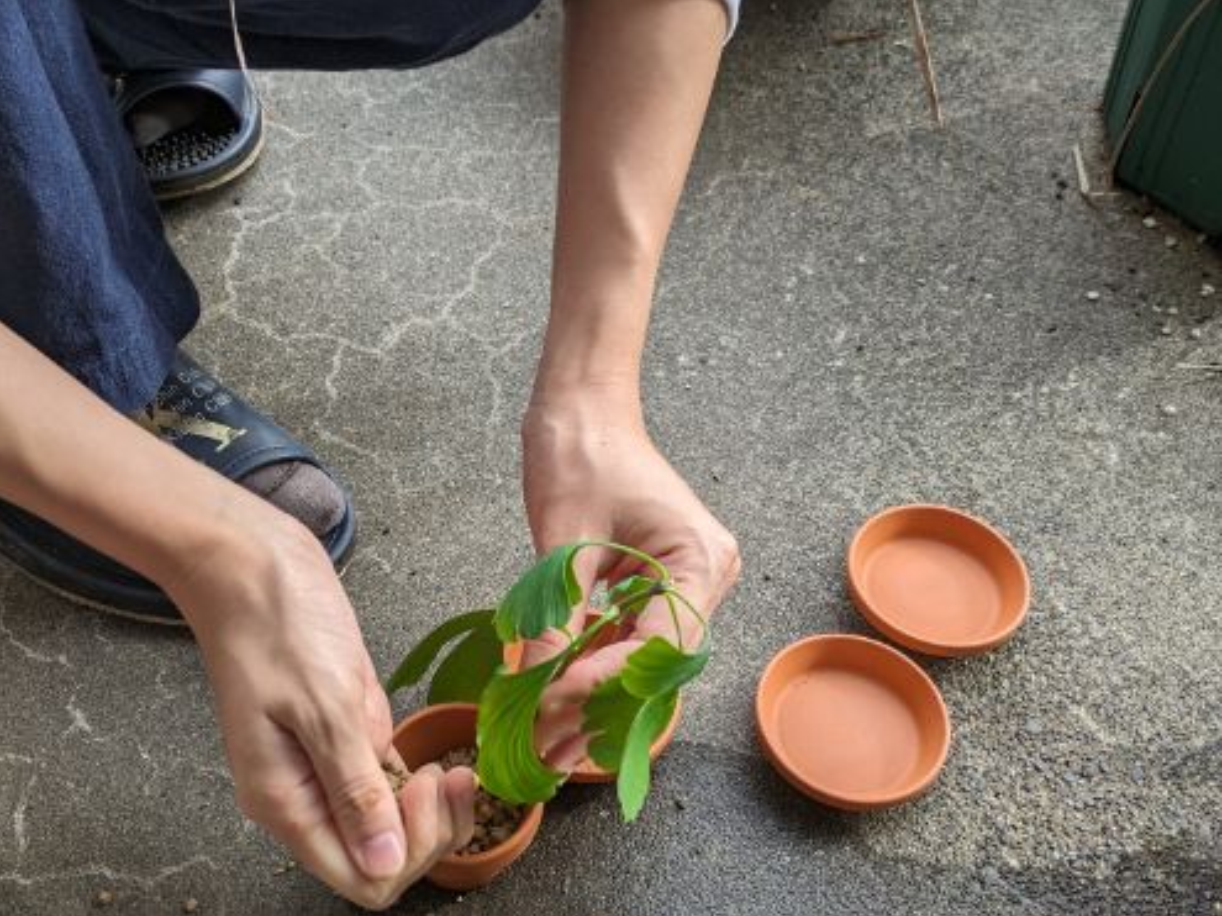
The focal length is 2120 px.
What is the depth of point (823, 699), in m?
0.82
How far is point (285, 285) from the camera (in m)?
0.98
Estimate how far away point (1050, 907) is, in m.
0.77
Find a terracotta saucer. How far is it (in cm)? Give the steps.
Location: (852, 722)
Edge pixels: (764, 675), (939, 769)
Size in pixels = √((939 − 764)² + (769 − 675)²) = 199 px
Actual size ≈ 7.6 cm
Depth = focal length × actual size ÷ size in pixels = 2120 × 7.6 ÷ 199 = 81.0 cm
